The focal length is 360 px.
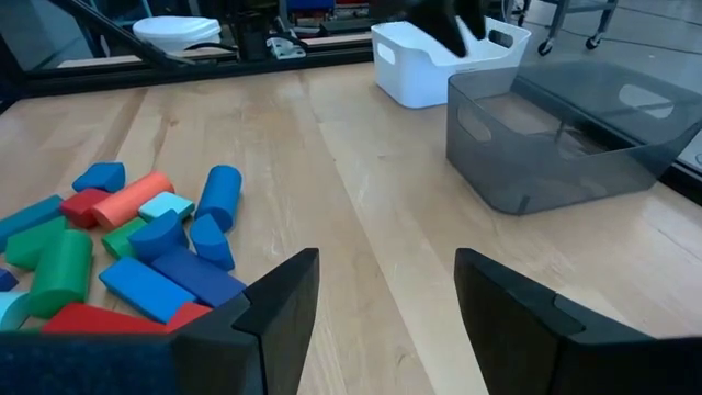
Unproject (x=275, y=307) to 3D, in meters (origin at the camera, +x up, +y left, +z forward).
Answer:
(-0.021, 0.014, 0.067)

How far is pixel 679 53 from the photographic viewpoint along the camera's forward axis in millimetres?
3119

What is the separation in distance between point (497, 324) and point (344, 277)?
7.58 inches

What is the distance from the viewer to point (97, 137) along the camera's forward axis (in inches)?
17.11

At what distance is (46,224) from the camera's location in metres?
0.28

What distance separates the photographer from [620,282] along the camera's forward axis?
0.845 ft

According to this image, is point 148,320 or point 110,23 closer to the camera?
point 148,320

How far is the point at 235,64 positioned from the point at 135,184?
34.7 cm

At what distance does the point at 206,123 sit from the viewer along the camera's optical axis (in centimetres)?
46.1

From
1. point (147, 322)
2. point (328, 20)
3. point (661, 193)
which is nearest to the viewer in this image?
point (147, 322)

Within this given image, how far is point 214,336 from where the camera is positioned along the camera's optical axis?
5.6cm

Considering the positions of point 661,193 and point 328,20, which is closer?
point 661,193

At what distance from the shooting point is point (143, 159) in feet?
1.30

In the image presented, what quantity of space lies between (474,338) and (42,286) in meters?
0.27

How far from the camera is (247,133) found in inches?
17.37

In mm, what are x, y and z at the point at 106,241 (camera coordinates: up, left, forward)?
(-33, 188, 270)

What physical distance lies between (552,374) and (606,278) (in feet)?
0.83
